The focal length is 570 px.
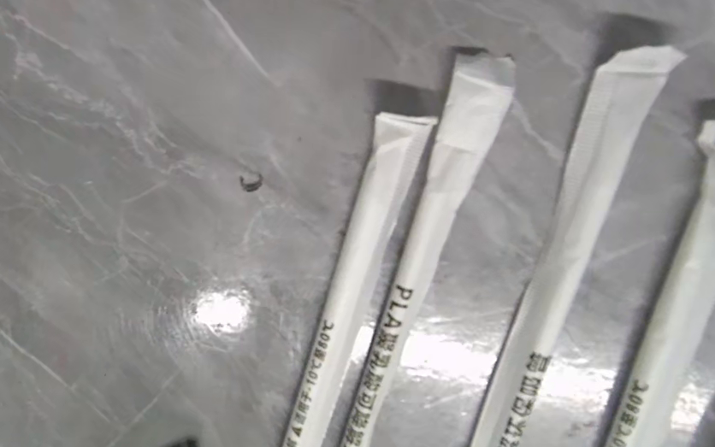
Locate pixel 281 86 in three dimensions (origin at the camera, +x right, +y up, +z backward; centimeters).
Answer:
(-2.3, 3.8, -17.3)

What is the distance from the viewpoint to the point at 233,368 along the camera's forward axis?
0.209 m

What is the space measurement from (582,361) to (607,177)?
0.175 feet

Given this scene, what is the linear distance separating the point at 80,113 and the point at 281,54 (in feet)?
0.230

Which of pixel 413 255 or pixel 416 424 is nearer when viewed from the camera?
pixel 413 255

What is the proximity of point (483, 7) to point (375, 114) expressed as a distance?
0.036 metres

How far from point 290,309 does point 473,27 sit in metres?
0.097

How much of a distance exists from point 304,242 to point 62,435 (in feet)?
0.451

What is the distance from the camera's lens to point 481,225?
0.188m

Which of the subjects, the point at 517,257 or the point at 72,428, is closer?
the point at 517,257

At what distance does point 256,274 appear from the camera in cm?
19.6

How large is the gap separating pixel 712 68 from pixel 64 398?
230mm

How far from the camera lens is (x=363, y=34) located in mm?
168

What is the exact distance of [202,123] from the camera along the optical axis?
17.7 centimetres

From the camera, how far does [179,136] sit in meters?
0.179

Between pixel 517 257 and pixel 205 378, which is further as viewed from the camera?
pixel 205 378

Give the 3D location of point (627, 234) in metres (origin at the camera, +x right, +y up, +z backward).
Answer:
(0.067, -0.002, -0.188)

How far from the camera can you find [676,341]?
198 mm

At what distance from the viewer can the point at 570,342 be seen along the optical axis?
0.200 meters

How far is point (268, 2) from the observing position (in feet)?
0.540

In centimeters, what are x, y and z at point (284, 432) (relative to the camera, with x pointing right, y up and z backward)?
(-2.8, -7.3, -21.9)
